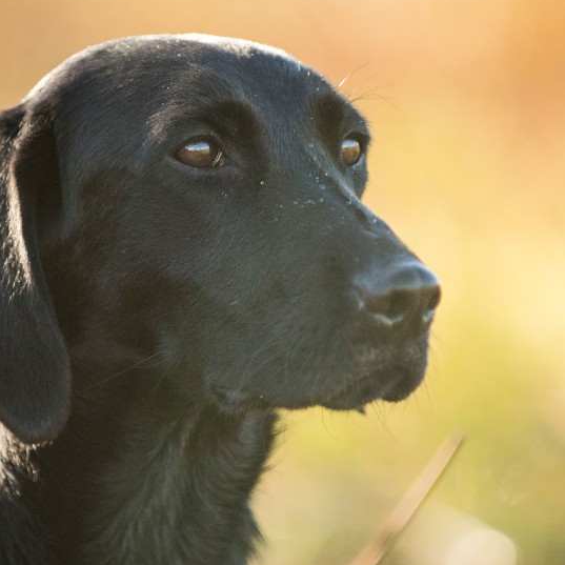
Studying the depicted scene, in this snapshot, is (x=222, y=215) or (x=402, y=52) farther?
(x=402, y=52)

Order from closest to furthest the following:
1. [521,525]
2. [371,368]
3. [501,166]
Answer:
[371,368]
[521,525]
[501,166]

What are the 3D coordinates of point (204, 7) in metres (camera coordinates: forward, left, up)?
(9.35, 0.73, 2.57)

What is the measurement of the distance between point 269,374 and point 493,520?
7.77 ft

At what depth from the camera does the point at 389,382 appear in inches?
87.8

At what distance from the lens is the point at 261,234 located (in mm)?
2303

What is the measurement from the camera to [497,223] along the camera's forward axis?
6.12m

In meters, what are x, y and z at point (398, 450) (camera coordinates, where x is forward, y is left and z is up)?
(4.78, -0.56, -0.81)

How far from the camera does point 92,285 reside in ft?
7.86

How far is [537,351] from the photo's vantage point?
510 centimetres

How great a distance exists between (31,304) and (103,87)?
1.95 ft

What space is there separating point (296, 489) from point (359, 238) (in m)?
2.85

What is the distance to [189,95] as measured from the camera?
2367 millimetres

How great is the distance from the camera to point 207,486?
2.53 metres

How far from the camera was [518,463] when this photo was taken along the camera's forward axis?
4.55 meters

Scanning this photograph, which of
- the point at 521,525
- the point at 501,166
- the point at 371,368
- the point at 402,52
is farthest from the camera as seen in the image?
the point at 402,52

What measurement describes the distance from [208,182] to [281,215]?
190mm

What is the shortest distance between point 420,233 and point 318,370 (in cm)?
404

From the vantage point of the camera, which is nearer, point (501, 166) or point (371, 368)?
point (371, 368)

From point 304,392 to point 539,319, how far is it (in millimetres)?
3355

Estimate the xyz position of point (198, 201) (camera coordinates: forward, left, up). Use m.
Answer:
(2.34, 0.20, 0.19)

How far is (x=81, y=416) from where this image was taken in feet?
7.74
